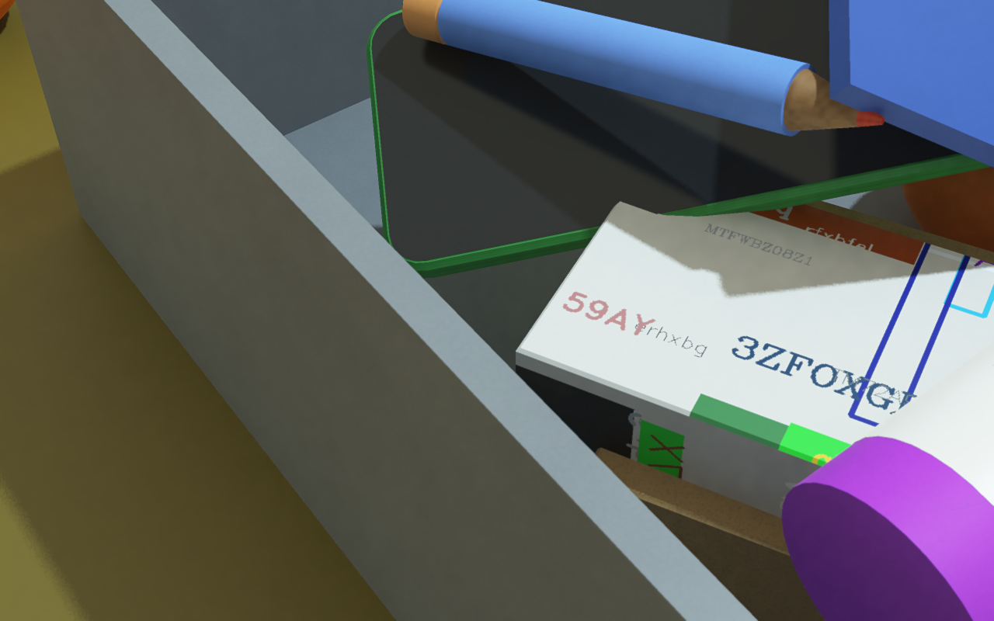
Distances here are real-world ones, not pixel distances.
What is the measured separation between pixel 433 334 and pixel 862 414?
0.10m

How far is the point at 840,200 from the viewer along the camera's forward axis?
17.53 inches

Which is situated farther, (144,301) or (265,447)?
(144,301)

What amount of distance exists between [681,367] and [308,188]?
3.62 inches

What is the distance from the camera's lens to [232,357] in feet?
1.21

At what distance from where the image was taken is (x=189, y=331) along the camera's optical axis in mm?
396

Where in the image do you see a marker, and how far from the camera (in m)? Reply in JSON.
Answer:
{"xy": [640, 61], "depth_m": 0.328}

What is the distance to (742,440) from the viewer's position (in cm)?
30.3

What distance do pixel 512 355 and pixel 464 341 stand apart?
0.509 ft

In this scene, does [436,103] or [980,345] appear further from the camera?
[436,103]

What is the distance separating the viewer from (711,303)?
32.7cm

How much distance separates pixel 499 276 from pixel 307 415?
0.351ft

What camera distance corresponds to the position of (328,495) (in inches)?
13.78

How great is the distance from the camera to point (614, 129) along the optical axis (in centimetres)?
35.9

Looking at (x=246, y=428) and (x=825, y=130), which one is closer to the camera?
(x=825, y=130)

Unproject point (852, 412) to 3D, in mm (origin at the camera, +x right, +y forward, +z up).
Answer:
(75, 305, -22)

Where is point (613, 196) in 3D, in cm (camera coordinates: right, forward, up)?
(2.8, 35.2, 2.8)

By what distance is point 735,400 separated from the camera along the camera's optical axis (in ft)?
1.01
